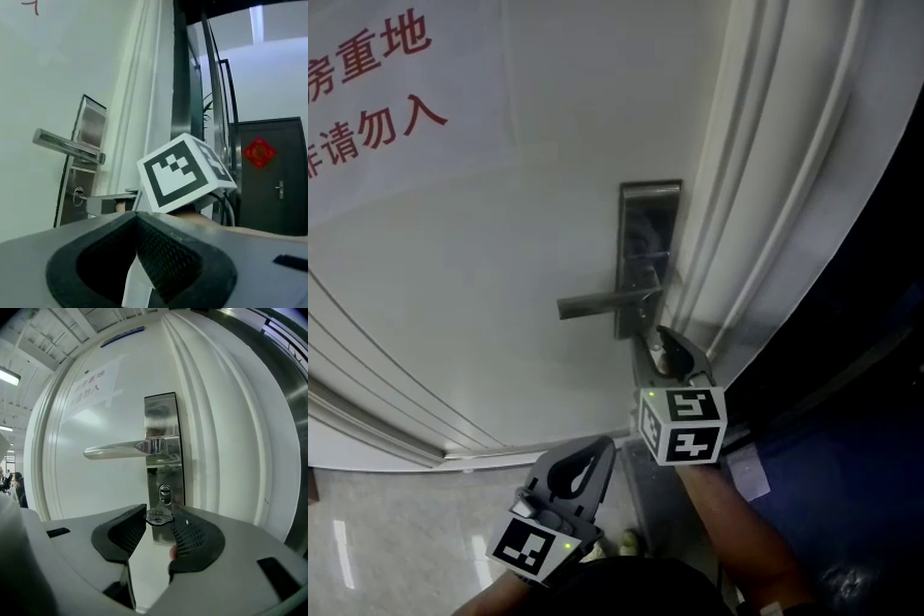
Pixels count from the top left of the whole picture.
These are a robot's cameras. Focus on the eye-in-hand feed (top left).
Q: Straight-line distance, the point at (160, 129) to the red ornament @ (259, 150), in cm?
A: It comes to 416.1 cm.
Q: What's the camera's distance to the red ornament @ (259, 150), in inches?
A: The camera is 146.5 in from the red ornament @ (259, 150).
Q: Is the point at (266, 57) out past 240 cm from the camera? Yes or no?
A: Yes
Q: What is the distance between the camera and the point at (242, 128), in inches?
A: Its depth is about 157.0 in.
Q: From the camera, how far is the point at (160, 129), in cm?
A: I'd estimate 55.7 cm.
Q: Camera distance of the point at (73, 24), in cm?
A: Approximately 25.7 cm.
